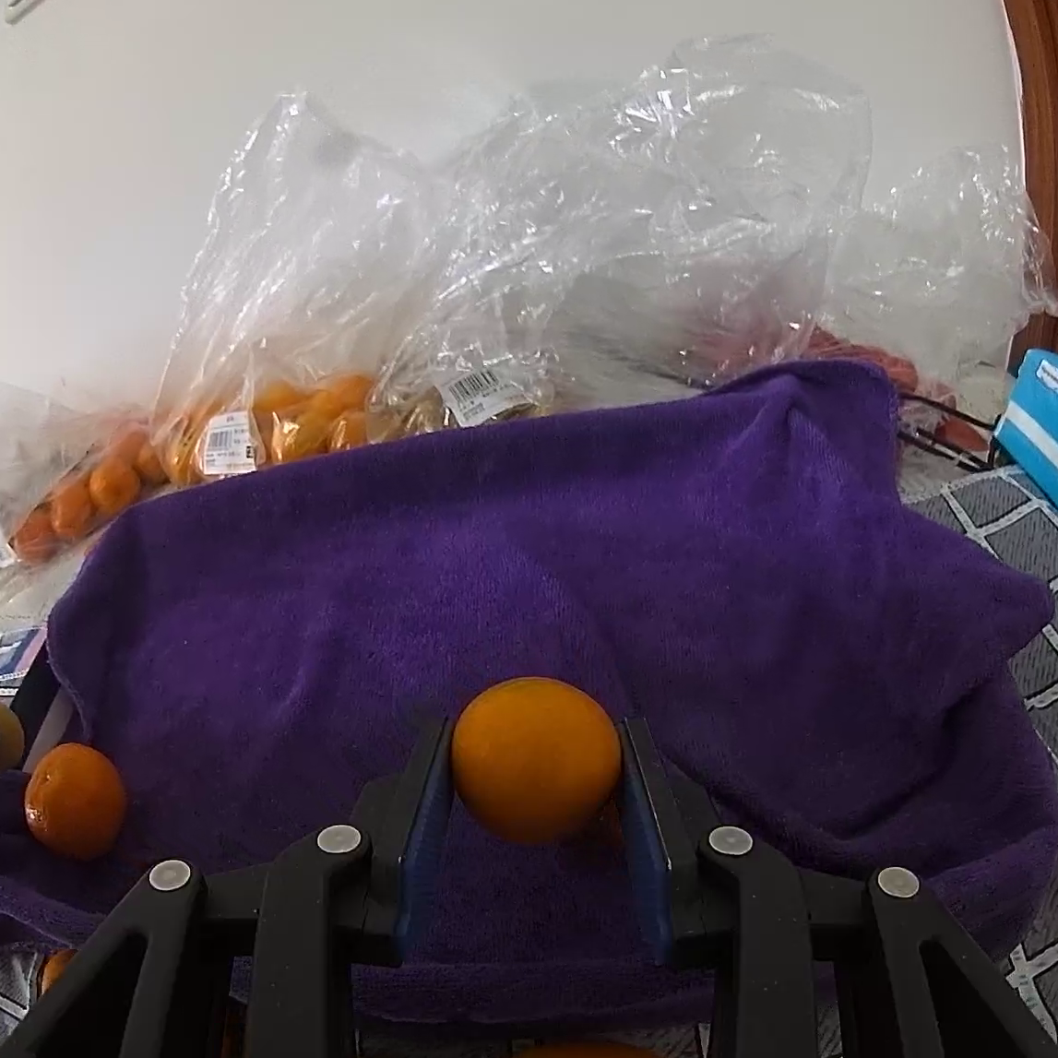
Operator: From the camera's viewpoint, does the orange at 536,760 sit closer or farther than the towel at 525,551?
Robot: Closer
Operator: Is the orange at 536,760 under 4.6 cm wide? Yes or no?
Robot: Yes
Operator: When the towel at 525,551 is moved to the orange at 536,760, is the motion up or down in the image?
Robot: Down
